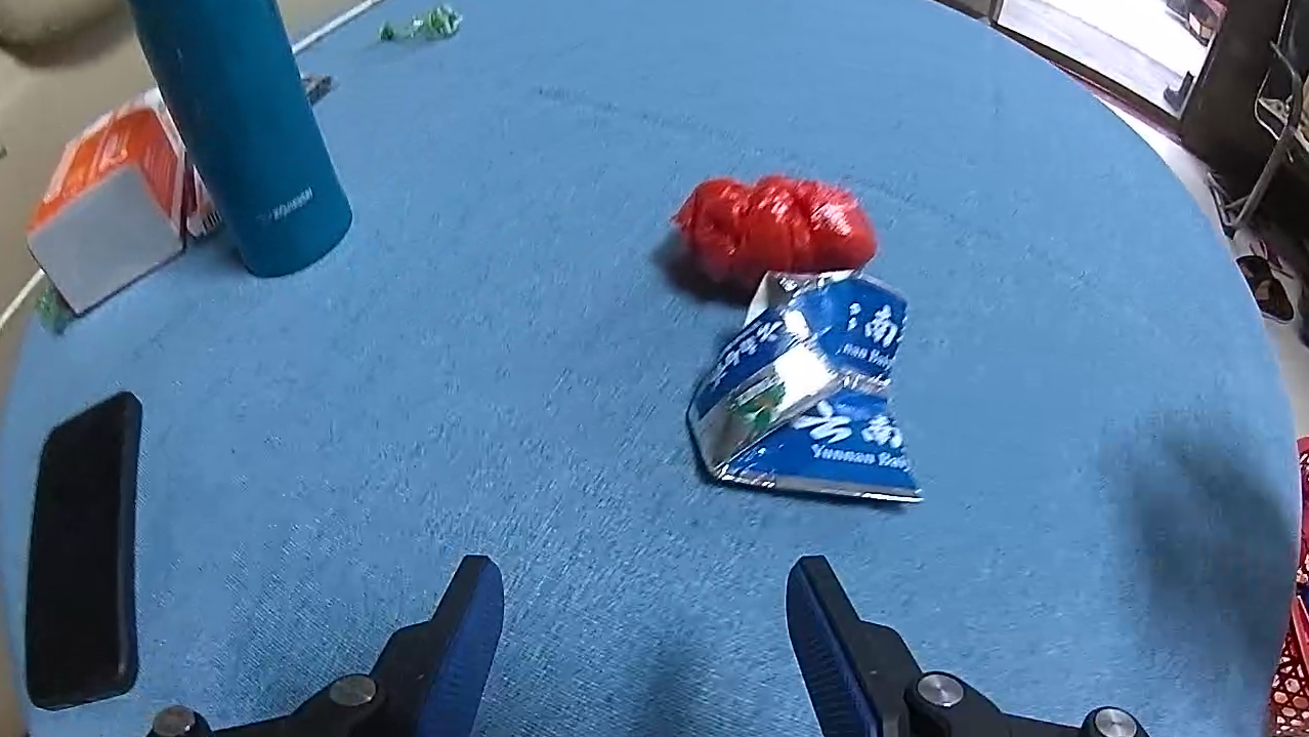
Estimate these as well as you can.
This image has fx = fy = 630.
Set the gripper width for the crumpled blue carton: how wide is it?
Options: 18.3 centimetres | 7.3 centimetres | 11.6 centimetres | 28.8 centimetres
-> 7.3 centimetres
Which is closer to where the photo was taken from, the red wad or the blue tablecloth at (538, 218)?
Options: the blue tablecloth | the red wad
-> the red wad
